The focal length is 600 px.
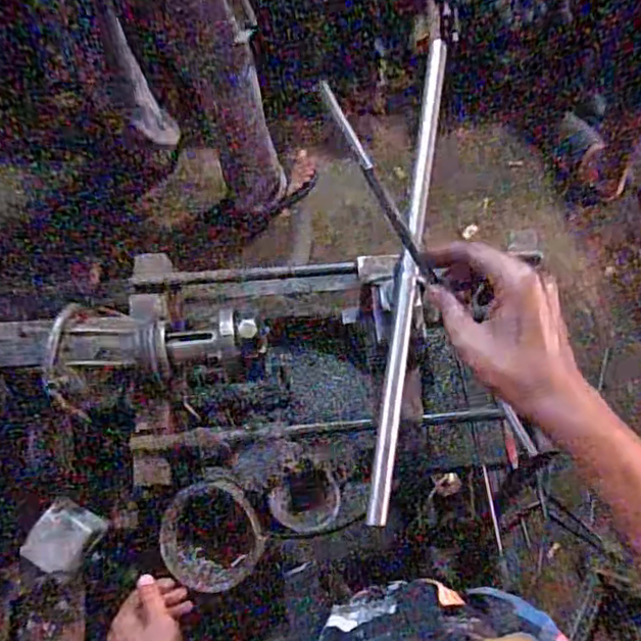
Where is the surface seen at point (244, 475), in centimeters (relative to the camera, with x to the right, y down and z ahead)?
(-9.2, 18.8, 72.1)

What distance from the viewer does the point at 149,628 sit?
56.2cm

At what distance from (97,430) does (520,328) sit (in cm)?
52.2

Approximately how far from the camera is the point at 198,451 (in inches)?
28.41

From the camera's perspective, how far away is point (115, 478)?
719 millimetres

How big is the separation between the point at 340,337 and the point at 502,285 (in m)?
0.393

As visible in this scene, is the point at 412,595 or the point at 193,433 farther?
the point at 193,433

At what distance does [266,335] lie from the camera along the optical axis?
758mm

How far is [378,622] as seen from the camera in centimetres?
44.3

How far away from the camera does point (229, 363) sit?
0.739 meters

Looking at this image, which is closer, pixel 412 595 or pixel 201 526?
pixel 412 595

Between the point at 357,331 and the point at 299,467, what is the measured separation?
0.186 m

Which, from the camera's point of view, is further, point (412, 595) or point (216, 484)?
point (216, 484)

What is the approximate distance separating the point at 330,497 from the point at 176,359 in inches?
9.75

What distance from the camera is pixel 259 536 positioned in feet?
2.309

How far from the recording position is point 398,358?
20.90 inches

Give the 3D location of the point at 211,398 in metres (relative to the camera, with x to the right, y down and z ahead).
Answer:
(-0.129, 0.096, 0.732)

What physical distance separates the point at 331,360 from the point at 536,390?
15.86 inches

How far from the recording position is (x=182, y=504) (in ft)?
2.345

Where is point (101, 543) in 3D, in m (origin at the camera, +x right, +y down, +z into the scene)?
(-0.270, 0.277, 0.742)

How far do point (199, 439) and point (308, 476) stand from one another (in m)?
0.139
